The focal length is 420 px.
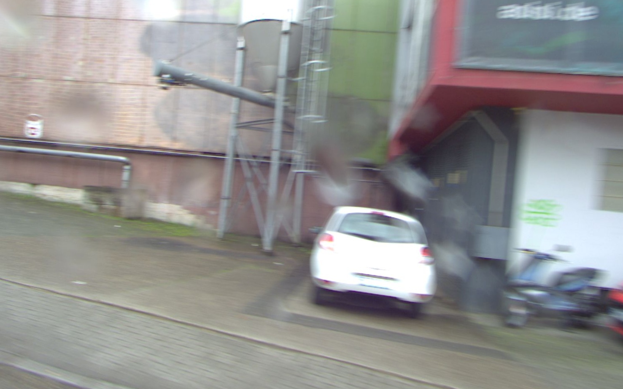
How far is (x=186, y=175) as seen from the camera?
15.1 metres

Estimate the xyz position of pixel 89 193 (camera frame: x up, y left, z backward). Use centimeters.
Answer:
(4, 765, -1411)

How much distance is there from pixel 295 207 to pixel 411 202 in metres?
4.00

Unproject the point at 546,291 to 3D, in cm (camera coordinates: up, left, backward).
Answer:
(-138, -344, -617)

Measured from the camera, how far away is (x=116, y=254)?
8.56m

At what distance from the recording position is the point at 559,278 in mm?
6380

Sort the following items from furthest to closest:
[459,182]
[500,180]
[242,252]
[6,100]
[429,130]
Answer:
[6,100]
[242,252]
[429,130]
[459,182]
[500,180]

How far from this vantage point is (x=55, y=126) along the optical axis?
15.8 meters

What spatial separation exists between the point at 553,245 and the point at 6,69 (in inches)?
755

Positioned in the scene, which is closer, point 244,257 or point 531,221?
point 531,221

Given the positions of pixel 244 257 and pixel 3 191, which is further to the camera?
pixel 3 191

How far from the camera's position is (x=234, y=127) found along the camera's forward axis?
13119 mm

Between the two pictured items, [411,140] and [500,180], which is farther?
[411,140]

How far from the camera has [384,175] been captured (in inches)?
529

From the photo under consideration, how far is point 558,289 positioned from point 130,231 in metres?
11.1

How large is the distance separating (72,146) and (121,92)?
8.76 ft

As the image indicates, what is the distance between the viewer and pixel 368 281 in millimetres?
5650

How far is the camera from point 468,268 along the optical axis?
702cm

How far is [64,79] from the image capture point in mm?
15861

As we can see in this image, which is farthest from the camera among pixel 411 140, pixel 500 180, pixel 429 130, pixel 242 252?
pixel 242 252

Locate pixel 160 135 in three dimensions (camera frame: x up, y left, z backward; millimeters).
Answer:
(2120, 5664, -15467)

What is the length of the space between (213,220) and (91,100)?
6.55m

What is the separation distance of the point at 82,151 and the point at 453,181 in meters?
13.5
